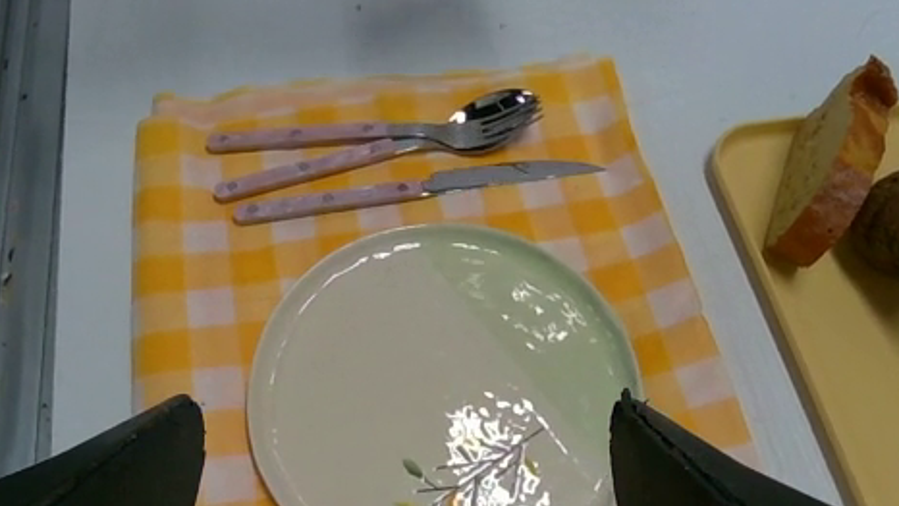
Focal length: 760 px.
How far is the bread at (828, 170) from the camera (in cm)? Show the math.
Real span ≈ 12.1 cm
Edge pixels: (793, 262), (872, 57)
Span in the image = √((872 - 793)² + (262 - 57)²) = 220 px
Depth = focal length × real span / span in the image = 760 × 12.1 / 220 = 41.8 cm
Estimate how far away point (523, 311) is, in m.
0.43
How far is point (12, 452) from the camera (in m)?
0.39
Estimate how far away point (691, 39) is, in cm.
54.6
